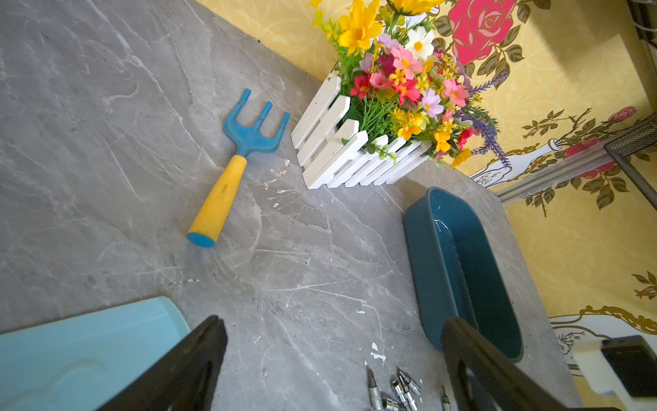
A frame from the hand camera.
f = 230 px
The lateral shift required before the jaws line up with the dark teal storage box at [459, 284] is 239 millimetres right.
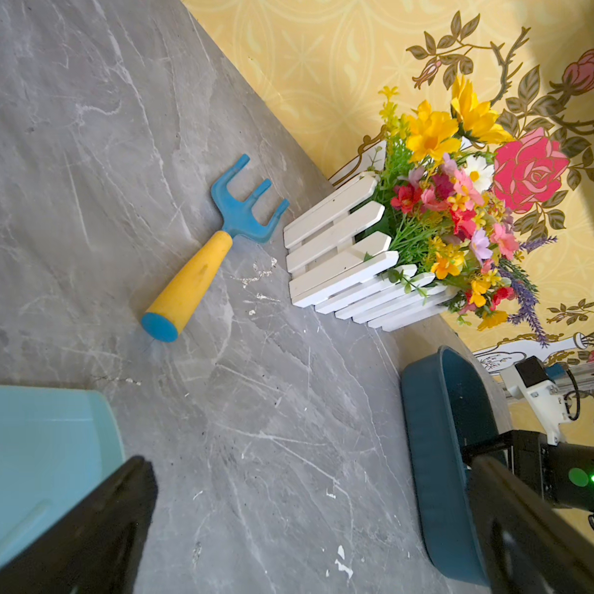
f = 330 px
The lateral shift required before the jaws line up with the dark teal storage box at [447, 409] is 155 millimetres right.
